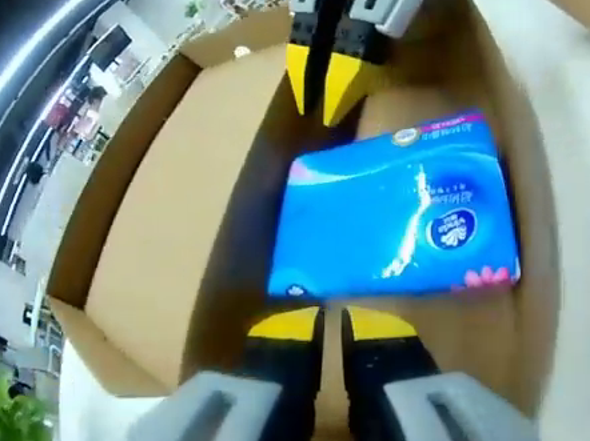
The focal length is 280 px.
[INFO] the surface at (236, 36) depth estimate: 23 centimeters.
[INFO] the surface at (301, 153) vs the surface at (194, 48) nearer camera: The surface at (301, 153).
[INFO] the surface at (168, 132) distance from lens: 23 centimeters.
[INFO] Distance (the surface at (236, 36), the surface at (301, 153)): 15 centimeters.
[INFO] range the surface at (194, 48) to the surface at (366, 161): 24 centimeters.
